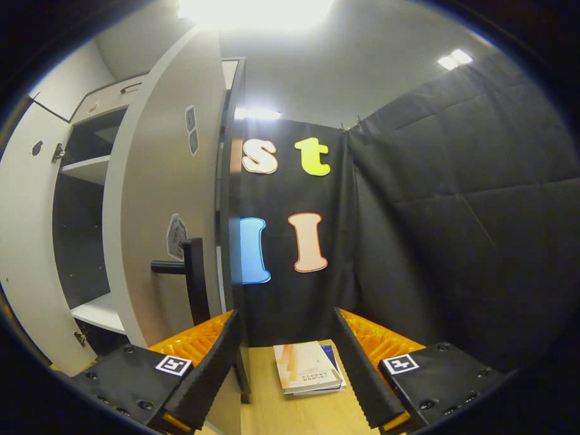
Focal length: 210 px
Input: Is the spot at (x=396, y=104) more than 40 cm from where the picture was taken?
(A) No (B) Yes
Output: B
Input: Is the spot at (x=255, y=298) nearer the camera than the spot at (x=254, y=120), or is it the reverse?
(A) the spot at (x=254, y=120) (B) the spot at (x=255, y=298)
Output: B
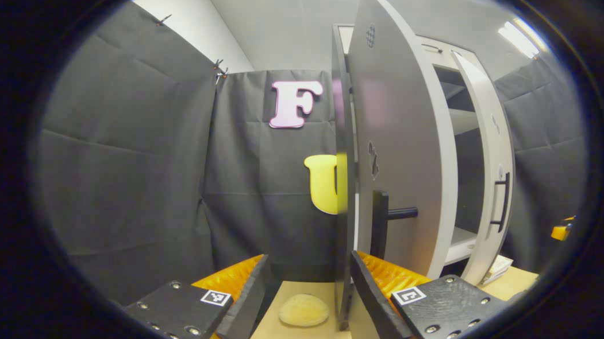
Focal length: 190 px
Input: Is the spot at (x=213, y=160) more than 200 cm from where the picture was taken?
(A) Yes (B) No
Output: B
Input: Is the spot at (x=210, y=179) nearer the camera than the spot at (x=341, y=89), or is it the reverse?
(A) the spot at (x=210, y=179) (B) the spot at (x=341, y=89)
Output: B
